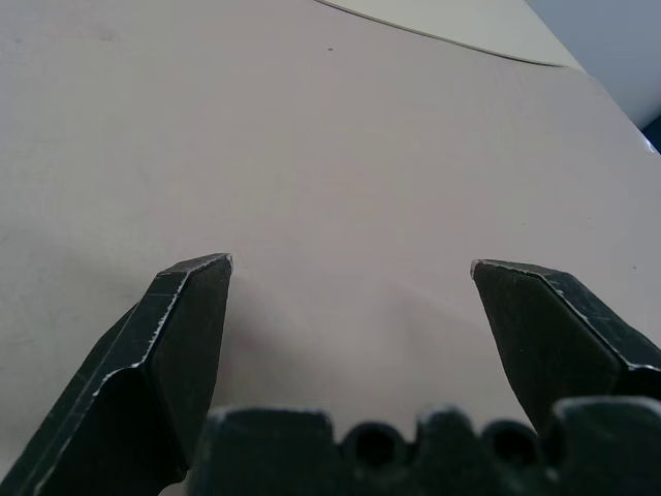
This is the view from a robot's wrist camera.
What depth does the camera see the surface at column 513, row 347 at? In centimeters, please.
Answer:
Approximately 8.3 cm.
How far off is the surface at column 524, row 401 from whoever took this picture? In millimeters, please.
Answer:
Roughly 80 mm.
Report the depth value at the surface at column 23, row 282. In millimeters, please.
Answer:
101 mm or so.
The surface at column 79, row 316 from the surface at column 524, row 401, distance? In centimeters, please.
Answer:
It's about 10.4 cm.
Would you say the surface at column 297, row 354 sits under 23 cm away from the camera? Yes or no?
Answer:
Yes.
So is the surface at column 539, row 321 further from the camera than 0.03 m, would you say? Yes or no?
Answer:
Yes.
